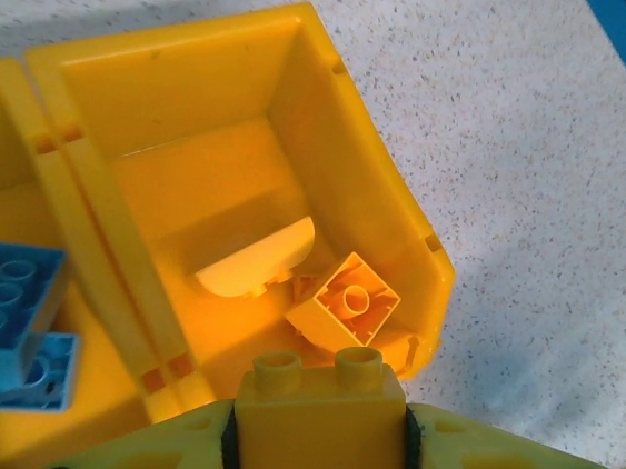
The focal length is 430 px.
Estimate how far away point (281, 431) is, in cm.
8.3
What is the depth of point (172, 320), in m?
0.144
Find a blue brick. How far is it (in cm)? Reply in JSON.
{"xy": [13, 286], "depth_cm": 17.1}
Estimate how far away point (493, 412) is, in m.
0.267
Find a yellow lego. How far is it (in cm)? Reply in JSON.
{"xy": [350, 400], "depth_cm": 8.3}
